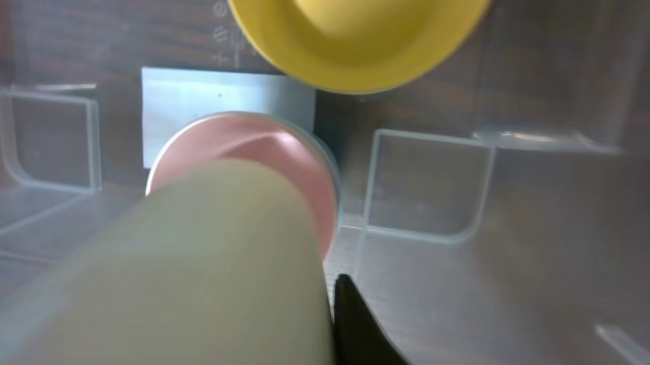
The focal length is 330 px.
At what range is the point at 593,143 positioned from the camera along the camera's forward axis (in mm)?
204

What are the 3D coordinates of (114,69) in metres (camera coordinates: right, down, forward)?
(-0.146, -0.079, 0.230)

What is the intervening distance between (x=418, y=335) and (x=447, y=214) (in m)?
0.10

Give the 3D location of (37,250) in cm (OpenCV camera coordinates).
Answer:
(-23.7, 5.8, 27.1)

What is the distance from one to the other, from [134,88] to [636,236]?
0.35m

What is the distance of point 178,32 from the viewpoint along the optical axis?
0.22 meters

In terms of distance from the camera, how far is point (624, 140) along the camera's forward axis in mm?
202

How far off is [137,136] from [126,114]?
17 mm

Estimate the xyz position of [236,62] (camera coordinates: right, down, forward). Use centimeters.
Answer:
(-5.7, -7.9, 21.7)

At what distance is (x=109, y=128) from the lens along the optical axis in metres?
0.24

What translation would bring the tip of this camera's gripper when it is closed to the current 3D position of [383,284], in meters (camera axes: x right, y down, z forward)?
(0.045, 0.040, 0.145)

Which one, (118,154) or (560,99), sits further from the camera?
(118,154)

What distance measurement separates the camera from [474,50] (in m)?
0.20

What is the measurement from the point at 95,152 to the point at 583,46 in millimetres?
335

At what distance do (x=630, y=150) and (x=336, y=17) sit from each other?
0.20 meters

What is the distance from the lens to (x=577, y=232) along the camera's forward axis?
0.709 ft

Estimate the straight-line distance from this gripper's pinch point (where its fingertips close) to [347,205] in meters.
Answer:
0.14

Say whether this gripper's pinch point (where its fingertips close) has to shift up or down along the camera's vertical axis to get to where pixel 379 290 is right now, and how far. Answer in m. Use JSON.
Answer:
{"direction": "down", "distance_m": 0.045}

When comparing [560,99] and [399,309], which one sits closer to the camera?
[560,99]

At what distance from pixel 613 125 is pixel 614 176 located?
33 millimetres

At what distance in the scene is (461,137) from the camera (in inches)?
8.34

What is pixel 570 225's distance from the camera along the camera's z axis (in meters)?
0.22

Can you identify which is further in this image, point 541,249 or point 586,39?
point 541,249

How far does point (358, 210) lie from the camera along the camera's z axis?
0.23 metres

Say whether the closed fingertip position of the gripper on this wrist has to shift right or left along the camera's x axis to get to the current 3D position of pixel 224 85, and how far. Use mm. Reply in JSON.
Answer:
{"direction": "left", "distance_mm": 65}
